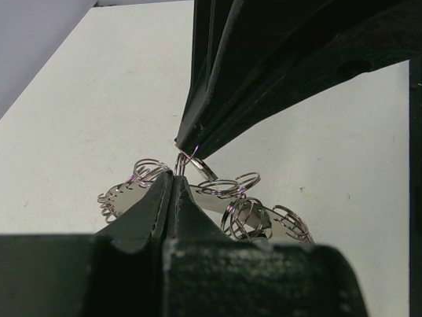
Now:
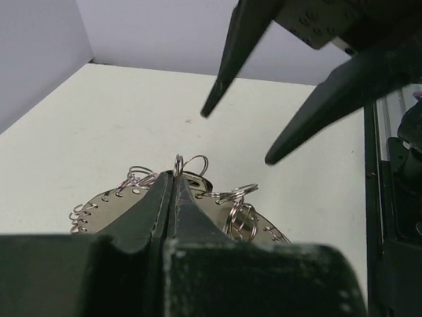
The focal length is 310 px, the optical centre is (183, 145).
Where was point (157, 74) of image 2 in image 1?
[165, 7]
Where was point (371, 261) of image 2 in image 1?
[415, 185]
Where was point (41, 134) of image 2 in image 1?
[55, 92]
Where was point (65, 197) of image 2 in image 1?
[85, 152]
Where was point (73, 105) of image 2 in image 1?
[82, 56]
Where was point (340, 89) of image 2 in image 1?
moved
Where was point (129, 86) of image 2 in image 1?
[137, 26]
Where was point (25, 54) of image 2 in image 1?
[24, 9]
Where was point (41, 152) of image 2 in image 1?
[57, 110]
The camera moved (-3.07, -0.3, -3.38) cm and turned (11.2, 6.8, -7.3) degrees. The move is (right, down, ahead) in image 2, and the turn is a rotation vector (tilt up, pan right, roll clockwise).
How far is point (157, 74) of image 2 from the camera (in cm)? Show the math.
In image 1: (165, 7)
Lens distortion: small
Without the rotation = (165, 7) rotated by (-11.2, -6.8, 7.3) degrees = (143, 70)
Parallax in x = 143 - 157 = -14 px
Pixels from centre = 143 - 183 = -40 px
Depth = (focal length · move right - pixels from centre · move ahead) / parallax = (310 · (-3.07) - (-40) · (-3.38)) / (-14) = (-951.7 - 135.2) / (-14) = -1086.9 / (-14) = 77.6 cm
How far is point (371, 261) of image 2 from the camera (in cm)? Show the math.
In image 1: (415, 185)
Lens distortion: small
Without the rotation = (415, 185) rotated by (-11.2, -6.8, 7.3) degrees = (362, 270)
Parallax in x = 362 - 371 = -9 px, too small to triangulate
Estimated depth ≈ 37.5 cm
